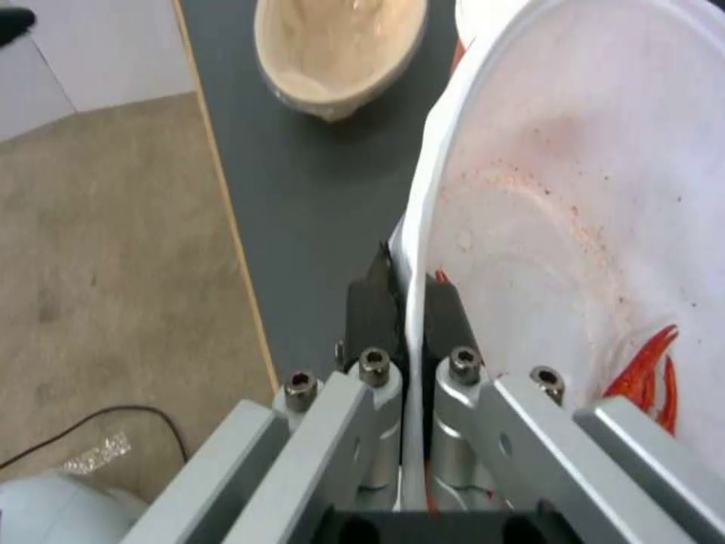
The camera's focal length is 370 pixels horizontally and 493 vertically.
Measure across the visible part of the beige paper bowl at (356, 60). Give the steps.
Actual size: about 13.6 cm
Edges: (259, 60), (409, 60)
Size in pixels = 409 - 259 = 150 px
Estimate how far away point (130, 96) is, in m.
1.257
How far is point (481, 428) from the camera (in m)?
0.086
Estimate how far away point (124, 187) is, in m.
1.153
